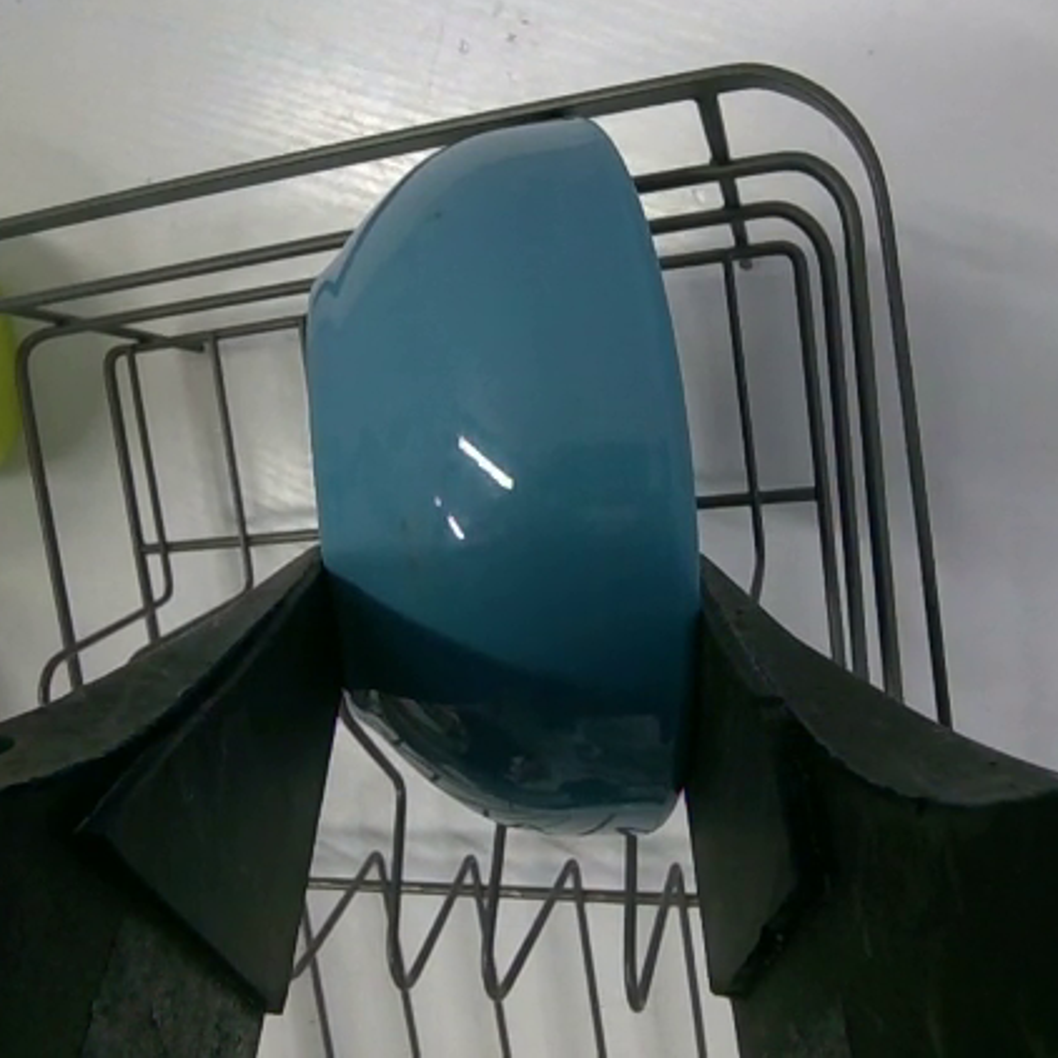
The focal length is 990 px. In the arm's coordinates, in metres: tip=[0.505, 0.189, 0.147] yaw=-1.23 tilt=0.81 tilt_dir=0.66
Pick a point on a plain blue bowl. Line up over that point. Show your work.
Plain blue bowl: pixel (492, 367)
Spot straight below the gripper: (509, 573)
Error right in the picture ≈ 0.008 m
Error up in the picture ≈ 0.031 m
Picture right, in the arm's axes = (cos(yaw), sin(yaw)) = (cos(-1.23), sin(-1.23)) = (0.334, -0.942)
Picture up, in the arm's axes = (-sin(yaw), cos(yaw)) = (0.942, 0.334)
Move = error right × picture right + error up × picture up = 0.008 × (0.334, -0.942) + 0.031 × (0.942, 0.334) = (0.032, 0.003) m
Goal = tip + move = (0.505, 0.189) + (0.032, 0.003) = (0.537, 0.192) m
Length of the move = √(0.032² + 0.003²) = 0.032 m
Lined up to begin with (within 0.02 m)? 0.032 ≥ 0.02, so no
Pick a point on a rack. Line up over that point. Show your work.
Rack: pixel (738, 224)
Spot straight below the gripper: (509, 573)
Error right in the picture ≈ 0.015 m
Error up in the picture ≈ 0.064 m
Picture right, in the arm's axes = (cos(yaw), sin(yaw)) = (cos(-1.23), sin(-1.23)) = (0.334, -0.942)
Picture up, in the arm's axes = (-sin(yaw), cos(yaw)) = (0.942, 0.334)
Move = error right × picture right + error up × picture up = 0.015 × (0.334, -0.942) + 0.064 × (0.942, 0.334) = (0.065, 0.007) m
Goal = tip + move = (0.505, 0.189) + (0.065, 0.007) = (0.570, 0.196) m
Length of the move = √(0.065² + 0.007²) = 0.065 m
Lined up to begin with (within 0.02 m)? 0.065 ≥ 0.02, so no
